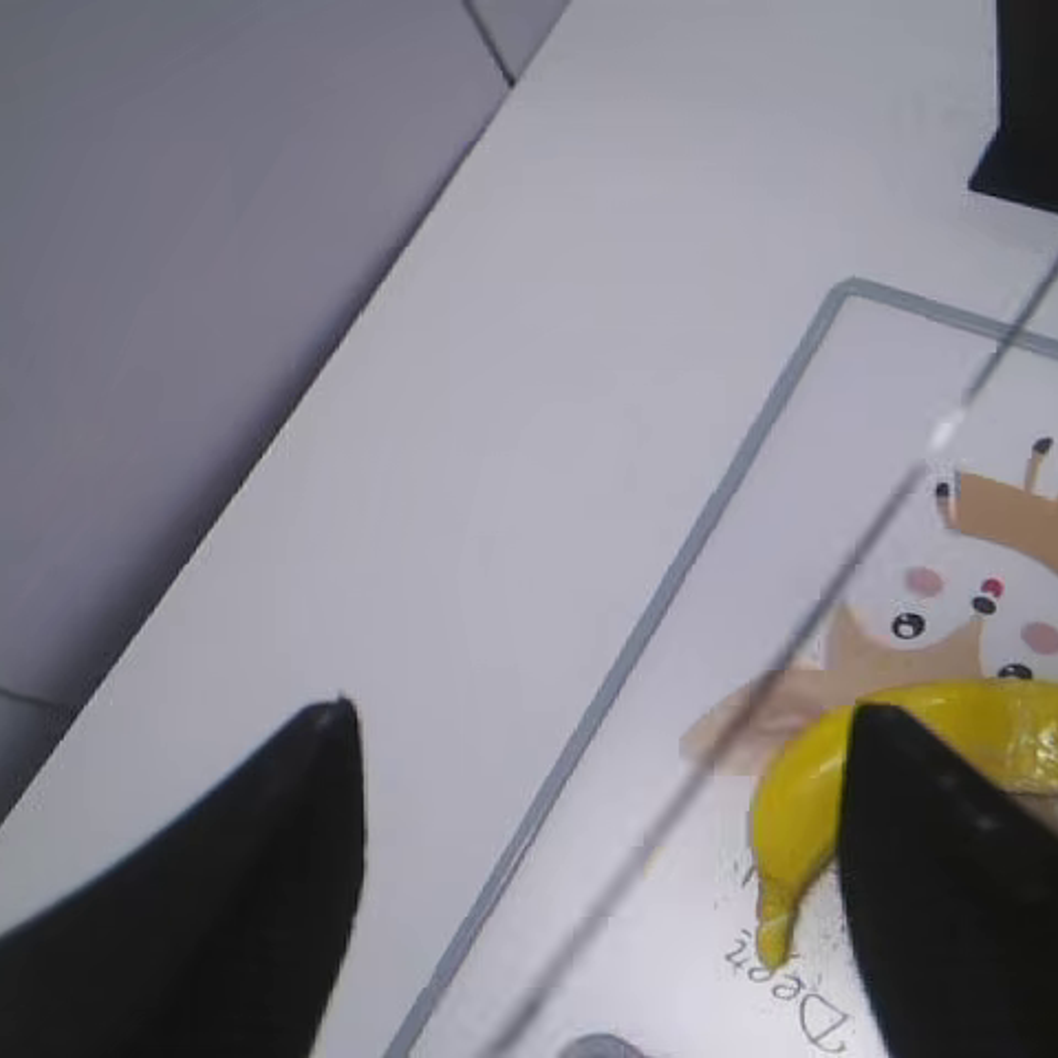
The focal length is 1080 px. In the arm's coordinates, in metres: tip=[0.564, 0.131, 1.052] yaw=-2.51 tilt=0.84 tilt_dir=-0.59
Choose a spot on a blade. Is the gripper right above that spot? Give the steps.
Blade: pixel (664, 825)
Going straight down, the gripper lands at: (887, 917)
Error right in the picture ≈ -0.074 m
Error up in the picture ≈ 0.031 m
Picture right, in the arm's axes = (cos(yaw), sin(yaw)) = (cos(-2.51), sin(-2.51)) = (-0.807, -0.590)
Picture up, in the arm's axes = (-sin(yaw), cos(yaw)) = (0.590, -0.807)
Move = error right × picture right + error up × picture up = -0.074 × (-0.807, -0.590) + 0.031 × (0.590, -0.807) = (0.078, 0.019) m
New position = tip + move = (0.564, 0.131) + (0.078, 0.019) = (0.642, 0.150) m
Distance to move = √(0.078² + 0.019²) = 0.080 m
Lined up (within 0.02 m)? 0.080 ≥ 0.02, so no
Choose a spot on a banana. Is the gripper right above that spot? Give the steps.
Banana: pixel (1041, 737)
Going straight down, the gripper lands at: (887, 917)
Error right in the picture ≈ 0.054 m
Error up in the picture ≈ 0.050 m
Picture right, in the arm's axes = (cos(yaw), sin(yaw)) = (cos(-2.51), sin(-2.51)) = (-0.807, -0.590)
Picture up, in the arm's axes = (-sin(yaw), cos(yaw)) = (0.590, -0.807)
Move = error right × picture right + error up × picture up = 0.054 × (-0.807, -0.590) + 0.050 × (0.590, -0.807) = (-0.014, -0.072) m
New position = tip + move = (0.564, 0.131) + (-0.014, -0.072) = (0.550, 0.059) m
Distance to move = √((-0.014)² + (-0.072)²) = 0.073 m
Lined up (within 0.02 m)? 0.073 ≥ 0.02, so no
